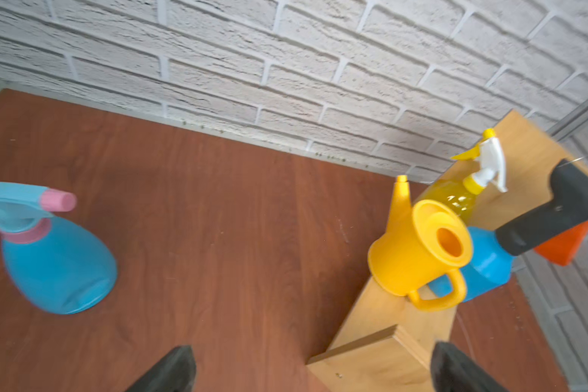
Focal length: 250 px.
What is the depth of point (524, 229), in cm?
33.0
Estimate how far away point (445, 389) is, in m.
0.085
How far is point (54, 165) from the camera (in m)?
0.397
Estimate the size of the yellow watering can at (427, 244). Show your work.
Actual size ≈ 14.0 cm
Edge pixels: (408, 296), (443, 205)
Size in pixels = √((443 - 408)² + (296 - 205)²) = 97 px
